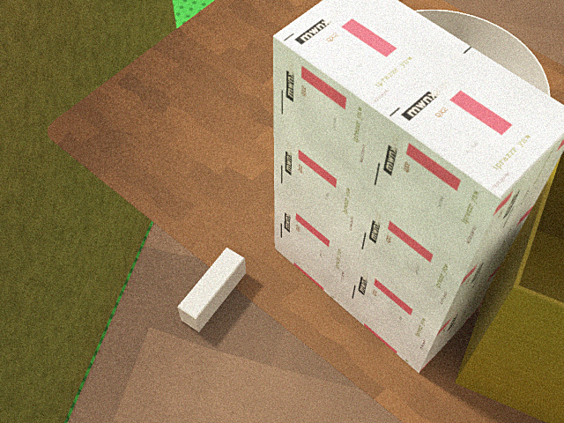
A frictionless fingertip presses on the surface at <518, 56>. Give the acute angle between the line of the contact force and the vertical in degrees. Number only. 89
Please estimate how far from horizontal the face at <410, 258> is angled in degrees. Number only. 90
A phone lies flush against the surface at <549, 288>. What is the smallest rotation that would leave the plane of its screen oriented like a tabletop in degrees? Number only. 0
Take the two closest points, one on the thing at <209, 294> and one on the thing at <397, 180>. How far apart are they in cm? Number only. 2.7
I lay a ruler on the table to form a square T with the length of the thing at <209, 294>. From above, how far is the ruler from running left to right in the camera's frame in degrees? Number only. 34
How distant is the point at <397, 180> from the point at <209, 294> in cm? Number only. 17.4
